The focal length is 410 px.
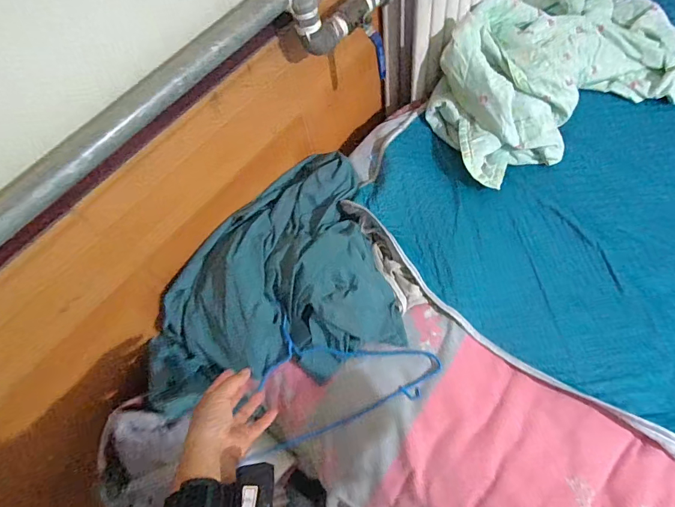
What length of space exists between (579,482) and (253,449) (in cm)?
51.6

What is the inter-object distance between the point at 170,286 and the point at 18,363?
0.24 metres

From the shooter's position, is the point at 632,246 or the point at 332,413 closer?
the point at 332,413

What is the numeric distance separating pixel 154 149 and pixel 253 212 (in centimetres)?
22.4

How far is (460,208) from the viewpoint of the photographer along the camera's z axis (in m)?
0.82

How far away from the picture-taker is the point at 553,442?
0.64 m

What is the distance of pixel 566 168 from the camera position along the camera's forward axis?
0.88 metres

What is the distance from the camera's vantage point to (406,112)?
0.94 meters

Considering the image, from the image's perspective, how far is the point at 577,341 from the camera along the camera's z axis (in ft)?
2.28

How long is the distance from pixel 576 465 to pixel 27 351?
83.6cm

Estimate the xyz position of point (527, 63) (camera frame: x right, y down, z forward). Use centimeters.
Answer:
(39.1, -39.1, 84.6)

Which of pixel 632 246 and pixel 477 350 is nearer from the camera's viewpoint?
pixel 477 350

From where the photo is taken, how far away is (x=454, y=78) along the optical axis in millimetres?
836

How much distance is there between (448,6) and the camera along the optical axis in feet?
2.80

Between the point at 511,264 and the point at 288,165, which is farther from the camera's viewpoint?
the point at 288,165

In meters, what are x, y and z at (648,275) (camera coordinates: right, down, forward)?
(0.568, 0.040, 0.750)

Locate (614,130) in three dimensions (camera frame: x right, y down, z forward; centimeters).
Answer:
(61.5, -27.3, 91.6)

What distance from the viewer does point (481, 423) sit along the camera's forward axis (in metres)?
0.66

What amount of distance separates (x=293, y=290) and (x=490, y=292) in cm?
35.0

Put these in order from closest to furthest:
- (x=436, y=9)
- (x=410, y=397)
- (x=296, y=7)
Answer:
(x=296, y=7) → (x=410, y=397) → (x=436, y=9)

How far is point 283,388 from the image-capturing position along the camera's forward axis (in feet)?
2.42

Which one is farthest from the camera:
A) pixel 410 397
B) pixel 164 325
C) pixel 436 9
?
pixel 436 9

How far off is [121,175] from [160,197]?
3.37 inches
